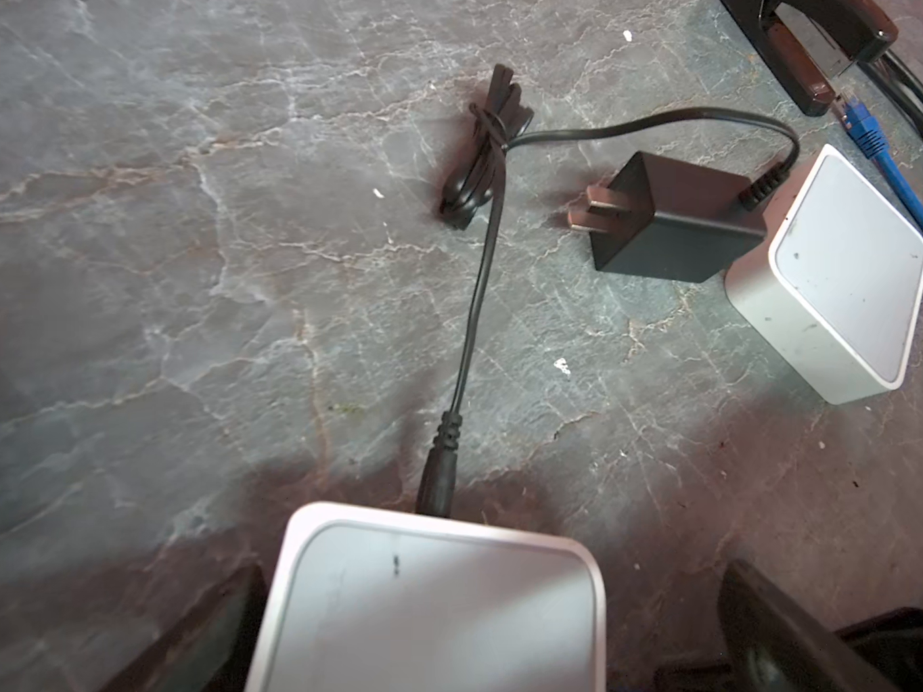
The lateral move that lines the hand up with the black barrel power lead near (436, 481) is 1.4 cm left.
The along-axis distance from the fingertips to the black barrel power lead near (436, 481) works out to 2.8 cm.
